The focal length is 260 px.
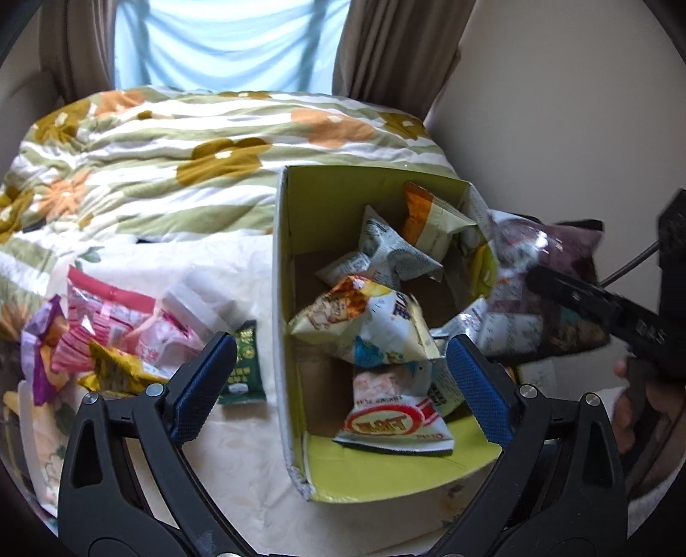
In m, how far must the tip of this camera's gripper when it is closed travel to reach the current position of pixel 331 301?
0.104

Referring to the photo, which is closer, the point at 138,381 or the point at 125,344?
the point at 138,381

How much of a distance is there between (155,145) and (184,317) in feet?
2.401

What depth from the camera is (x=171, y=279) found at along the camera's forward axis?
29.3 cm

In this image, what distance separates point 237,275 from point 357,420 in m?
0.227

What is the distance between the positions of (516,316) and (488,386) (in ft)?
0.315

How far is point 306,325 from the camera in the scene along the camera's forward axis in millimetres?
222

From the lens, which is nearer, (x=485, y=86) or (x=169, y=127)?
(x=169, y=127)

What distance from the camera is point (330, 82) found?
1193 mm

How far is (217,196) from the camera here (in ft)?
1.944

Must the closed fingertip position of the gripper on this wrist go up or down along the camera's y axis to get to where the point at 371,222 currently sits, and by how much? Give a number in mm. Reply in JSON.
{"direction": "up", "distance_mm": 82}

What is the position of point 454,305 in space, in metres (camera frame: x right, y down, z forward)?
(0.157, 0.062, 0.351)

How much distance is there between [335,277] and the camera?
29.8cm

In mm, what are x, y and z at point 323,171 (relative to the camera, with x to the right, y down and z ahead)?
(-22, -100, 279)

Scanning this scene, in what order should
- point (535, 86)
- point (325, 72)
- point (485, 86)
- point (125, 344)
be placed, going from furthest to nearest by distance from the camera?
point (325, 72) > point (485, 86) > point (535, 86) > point (125, 344)

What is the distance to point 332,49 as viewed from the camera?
40.82 inches

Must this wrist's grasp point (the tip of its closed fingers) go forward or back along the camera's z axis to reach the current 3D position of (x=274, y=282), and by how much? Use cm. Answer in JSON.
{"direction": "forward", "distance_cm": 6.0}

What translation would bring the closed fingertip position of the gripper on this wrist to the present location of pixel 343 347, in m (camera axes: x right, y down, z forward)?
(0.000, 0.042, 0.099)

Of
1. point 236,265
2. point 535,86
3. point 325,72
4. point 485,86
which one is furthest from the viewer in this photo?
point 325,72

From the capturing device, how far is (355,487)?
0.134 meters

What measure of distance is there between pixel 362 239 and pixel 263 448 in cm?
26.3

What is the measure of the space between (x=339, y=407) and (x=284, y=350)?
0.431 ft

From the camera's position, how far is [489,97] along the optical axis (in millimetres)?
803

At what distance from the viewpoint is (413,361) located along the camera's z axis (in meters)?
0.212

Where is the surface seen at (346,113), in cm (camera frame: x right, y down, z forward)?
(1.0, -62.2, 98.0)

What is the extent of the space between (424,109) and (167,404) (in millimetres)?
1525

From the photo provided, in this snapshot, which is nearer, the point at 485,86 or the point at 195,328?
the point at 195,328
